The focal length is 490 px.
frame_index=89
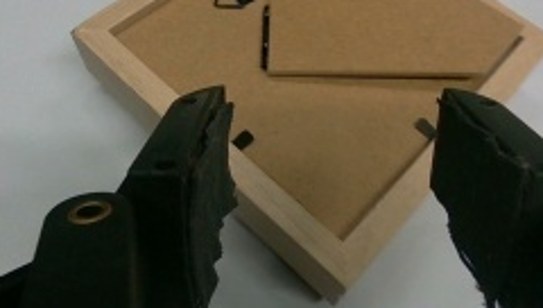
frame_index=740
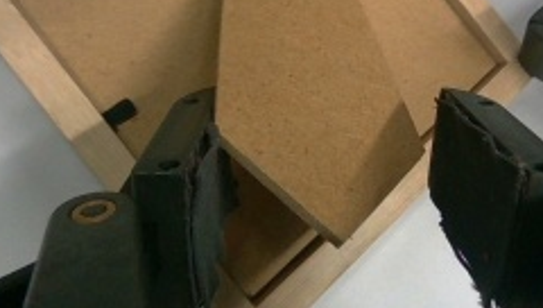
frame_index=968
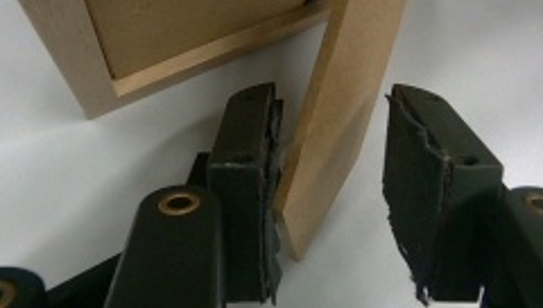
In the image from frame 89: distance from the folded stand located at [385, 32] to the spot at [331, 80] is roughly 2.6 centimeters
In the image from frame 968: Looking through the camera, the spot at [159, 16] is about 10.8 centimeters away.
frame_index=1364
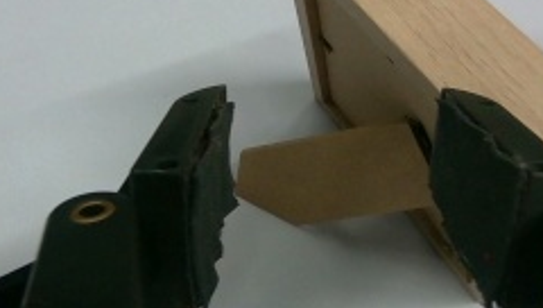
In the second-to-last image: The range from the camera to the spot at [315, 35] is 14.8 centimeters.
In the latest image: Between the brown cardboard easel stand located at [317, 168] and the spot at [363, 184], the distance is 1.8 centimeters.
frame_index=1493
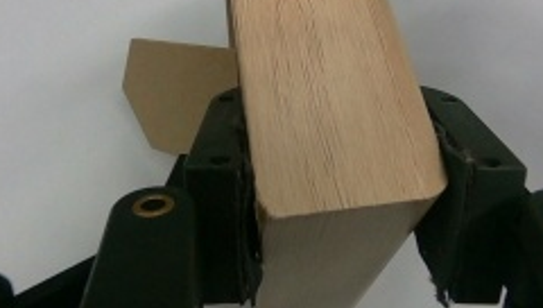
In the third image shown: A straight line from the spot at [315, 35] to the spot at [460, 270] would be 9.6 centimeters long.
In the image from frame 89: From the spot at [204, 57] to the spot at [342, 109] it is 4.9 centimeters.
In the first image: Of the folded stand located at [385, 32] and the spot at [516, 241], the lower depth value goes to the spot at [516, 241].
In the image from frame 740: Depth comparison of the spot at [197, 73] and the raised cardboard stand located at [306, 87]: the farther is the spot at [197, 73].
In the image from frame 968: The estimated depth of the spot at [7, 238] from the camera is 11.9 centimeters.
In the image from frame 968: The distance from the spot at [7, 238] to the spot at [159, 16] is 6.4 centimeters.
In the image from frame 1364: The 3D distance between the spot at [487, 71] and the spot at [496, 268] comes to 5.4 centimeters.
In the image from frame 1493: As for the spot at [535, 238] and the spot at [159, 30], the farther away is the spot at [159, 30].
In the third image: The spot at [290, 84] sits 14.1 centimeters from the camera.
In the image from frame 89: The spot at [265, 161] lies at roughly 14.6 centimeters from the camera.
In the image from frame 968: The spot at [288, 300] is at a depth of 12.0 centimeters.
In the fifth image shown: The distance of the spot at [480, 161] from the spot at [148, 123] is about 15.4 centimeters.
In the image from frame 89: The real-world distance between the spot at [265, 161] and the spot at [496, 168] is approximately 7.6 centimeters.
